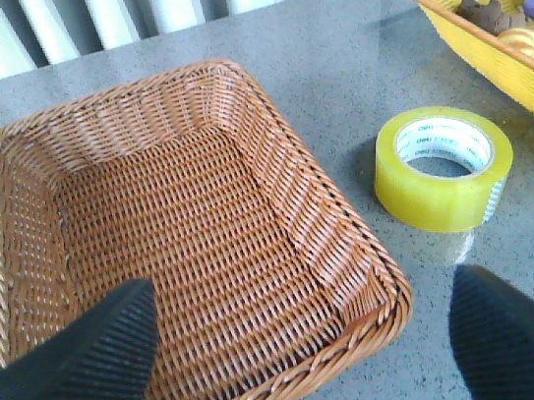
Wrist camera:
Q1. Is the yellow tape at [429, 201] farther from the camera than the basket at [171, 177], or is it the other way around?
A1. basket

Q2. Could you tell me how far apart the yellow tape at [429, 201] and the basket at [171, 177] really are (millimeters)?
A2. 236

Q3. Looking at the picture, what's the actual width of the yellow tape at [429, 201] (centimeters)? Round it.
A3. 10

